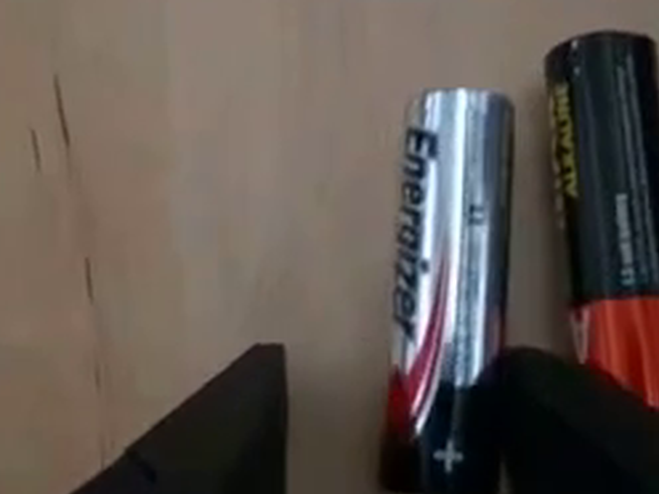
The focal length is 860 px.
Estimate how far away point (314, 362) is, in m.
0.110
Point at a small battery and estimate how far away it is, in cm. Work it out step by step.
Location: (458, 131)
Edge pixels: (391, 294), (505, 299)
Span in the image = √((505 - 391)² + (299 - 294)²) = 114 px
Real span ≈ 1.3 cm
Distance from the camera = focal length × real span / span in the image = 860 × 1.3 / 114 = 9.8 cm
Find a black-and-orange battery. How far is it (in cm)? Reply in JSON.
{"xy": [601, 65], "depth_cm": 10.5}
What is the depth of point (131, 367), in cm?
11.1
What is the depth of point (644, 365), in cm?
9.5
